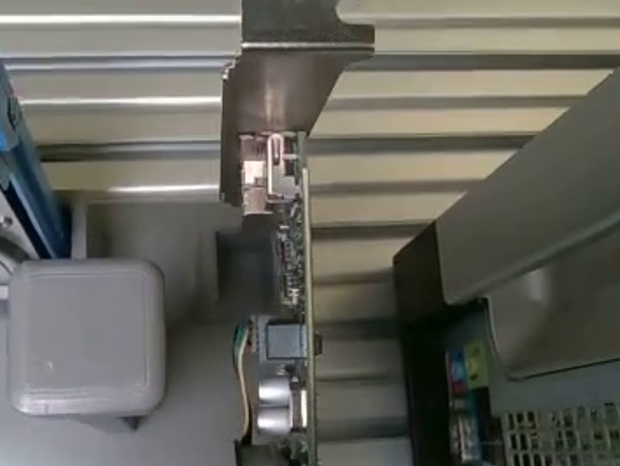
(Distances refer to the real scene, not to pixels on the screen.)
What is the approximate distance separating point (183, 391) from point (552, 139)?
15.5 cm

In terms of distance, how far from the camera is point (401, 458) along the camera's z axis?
268 mm

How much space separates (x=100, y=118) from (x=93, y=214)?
0.045 meters

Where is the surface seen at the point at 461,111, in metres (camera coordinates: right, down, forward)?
(0.066, -0.053, 0.323)

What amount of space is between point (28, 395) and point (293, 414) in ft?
0.169

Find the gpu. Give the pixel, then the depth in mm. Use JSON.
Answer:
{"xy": [286, 333], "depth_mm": 138}

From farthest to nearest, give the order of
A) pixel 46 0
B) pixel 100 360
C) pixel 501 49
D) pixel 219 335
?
pixel 501 49
pixel 46 0
pixel 219 335
pixel 100 360

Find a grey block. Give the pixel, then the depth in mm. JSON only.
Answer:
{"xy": [84, 337], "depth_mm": 118}

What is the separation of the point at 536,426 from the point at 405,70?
17.6 centimetres

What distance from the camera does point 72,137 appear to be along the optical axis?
281mm

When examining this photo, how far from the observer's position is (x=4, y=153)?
148 mm

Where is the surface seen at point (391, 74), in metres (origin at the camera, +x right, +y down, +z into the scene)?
(0.035, -0.069, 0.322)

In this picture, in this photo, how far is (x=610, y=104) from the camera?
15.5 centimetres

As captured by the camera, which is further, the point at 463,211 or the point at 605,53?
the point at 605,53

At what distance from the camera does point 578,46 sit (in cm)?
34.7

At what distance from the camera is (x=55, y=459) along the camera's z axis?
236mm

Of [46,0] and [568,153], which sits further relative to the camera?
[46,0]

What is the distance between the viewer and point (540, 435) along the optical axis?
203 millimetres

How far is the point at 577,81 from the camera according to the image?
13.41 inches
